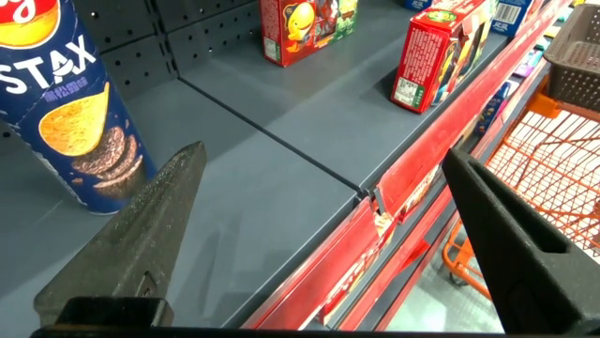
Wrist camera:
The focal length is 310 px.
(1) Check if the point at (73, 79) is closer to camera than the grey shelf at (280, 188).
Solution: Yes.
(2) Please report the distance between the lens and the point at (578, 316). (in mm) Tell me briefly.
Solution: From the viewpoint of this photo, the point at (578, 316) is 63 millimeters away.
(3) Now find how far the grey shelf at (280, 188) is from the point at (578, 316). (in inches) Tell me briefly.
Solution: From the point at (578, 316) to the grey shelf at (280, 188) it is 7.8 inches.
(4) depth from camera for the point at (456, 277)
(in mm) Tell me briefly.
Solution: The z-distance from the camera to the point at (456, 277) is 1073 millimeters.
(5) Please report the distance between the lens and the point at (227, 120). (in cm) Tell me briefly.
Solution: Looking through the camera, the point at (227, 120) is about 30.6 centimeters away.
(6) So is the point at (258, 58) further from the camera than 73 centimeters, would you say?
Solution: No.
